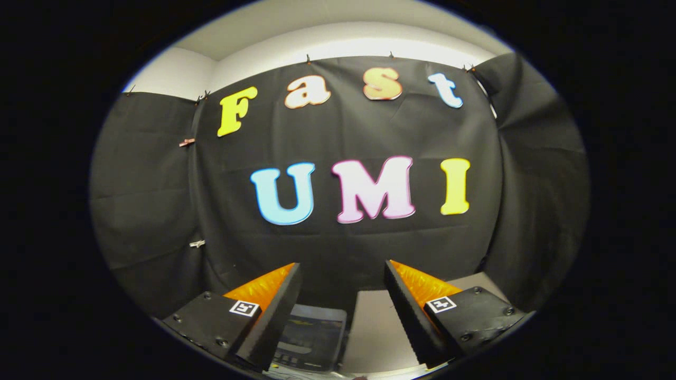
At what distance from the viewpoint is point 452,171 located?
0.707 metres

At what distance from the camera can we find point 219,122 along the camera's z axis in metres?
0.774

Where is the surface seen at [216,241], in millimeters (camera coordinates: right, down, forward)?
(-772, 316, 820)

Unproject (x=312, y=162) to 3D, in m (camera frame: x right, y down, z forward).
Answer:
(-0.136, -0.180, 0.762)

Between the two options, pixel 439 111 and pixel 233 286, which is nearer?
pixel 439 111

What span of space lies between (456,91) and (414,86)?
28.8cm

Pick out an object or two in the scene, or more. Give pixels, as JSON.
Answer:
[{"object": "dark-panelled washing machine", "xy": [311, 338]}, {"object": "pale desk", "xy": [375, 328]}]

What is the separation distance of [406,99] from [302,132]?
559mm

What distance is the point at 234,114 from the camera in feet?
2.505

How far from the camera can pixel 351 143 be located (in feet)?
2.435

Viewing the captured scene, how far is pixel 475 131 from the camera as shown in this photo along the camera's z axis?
67.1cm

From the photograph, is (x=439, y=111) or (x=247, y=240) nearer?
(x=439, y=111)

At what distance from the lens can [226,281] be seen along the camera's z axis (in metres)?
0.804

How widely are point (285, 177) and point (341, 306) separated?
861mm

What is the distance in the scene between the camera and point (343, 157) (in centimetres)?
75.0

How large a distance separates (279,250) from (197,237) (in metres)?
0.560

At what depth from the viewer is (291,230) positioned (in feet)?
2.614
